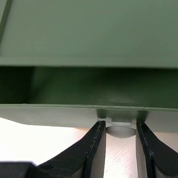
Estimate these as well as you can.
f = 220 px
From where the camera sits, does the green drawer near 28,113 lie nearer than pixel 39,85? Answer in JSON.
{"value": true}
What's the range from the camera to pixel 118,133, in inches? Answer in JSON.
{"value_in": 5.9}
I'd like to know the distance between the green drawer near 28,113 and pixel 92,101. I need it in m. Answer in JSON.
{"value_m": 0.057}
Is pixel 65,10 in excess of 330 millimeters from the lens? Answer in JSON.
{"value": false}
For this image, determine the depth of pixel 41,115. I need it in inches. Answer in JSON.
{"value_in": 5.8}
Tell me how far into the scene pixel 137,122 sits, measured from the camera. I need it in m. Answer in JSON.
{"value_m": 0.138}
